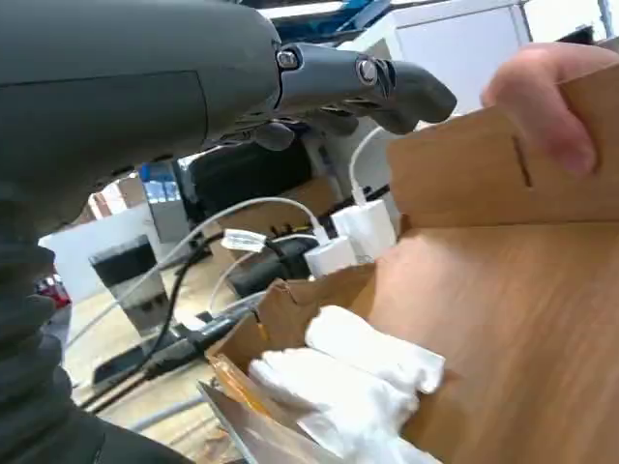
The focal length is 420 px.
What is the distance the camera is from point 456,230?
0.235 m

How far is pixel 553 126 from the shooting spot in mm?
157

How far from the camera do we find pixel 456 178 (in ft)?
0.717

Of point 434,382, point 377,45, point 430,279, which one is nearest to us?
point 434,382

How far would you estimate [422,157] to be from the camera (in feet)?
0.761

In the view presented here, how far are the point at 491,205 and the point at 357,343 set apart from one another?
9.9 centimetres

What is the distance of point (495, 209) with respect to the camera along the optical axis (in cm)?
20.7

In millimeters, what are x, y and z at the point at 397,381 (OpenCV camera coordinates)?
(36, 60, 163)

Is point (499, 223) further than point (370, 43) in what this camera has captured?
No

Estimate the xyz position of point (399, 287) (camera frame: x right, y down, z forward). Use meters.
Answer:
(0.051, 0.031, 0.228)

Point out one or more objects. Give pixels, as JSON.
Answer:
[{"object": "box", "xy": [564, 329]}]

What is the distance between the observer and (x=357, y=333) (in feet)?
0.666

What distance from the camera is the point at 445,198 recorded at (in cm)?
23.3

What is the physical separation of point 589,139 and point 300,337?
16.8cm

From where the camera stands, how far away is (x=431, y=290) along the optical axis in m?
0.207

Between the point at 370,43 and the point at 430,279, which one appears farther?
the point at 370,43

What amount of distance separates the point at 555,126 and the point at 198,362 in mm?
357
